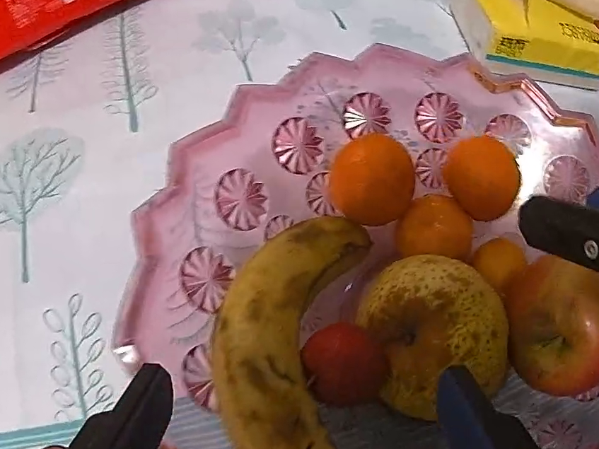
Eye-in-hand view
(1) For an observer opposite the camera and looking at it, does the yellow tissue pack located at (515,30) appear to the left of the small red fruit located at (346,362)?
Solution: yes
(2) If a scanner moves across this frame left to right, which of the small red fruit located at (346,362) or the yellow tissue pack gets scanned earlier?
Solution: the small red fruit
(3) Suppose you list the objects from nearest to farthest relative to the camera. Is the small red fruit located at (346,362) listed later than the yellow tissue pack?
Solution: no
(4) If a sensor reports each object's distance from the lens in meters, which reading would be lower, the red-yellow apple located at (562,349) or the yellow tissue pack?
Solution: the red-yellow apple
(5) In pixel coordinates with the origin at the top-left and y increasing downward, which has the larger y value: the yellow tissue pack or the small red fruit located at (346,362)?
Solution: the small red fruit
